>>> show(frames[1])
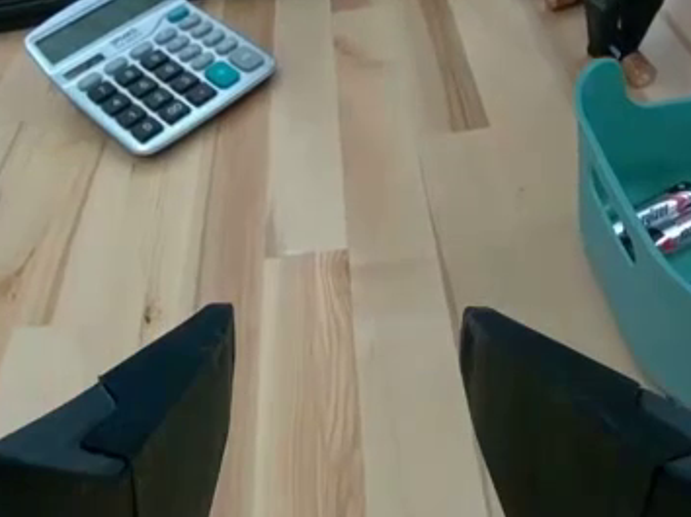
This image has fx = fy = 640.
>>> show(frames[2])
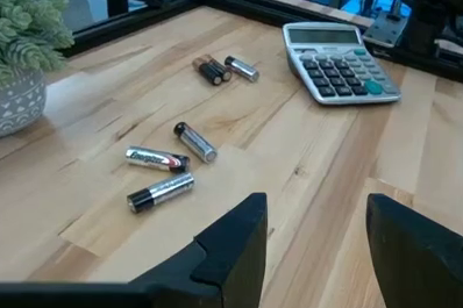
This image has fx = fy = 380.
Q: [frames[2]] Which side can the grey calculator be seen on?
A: right
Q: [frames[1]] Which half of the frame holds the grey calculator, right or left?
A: left
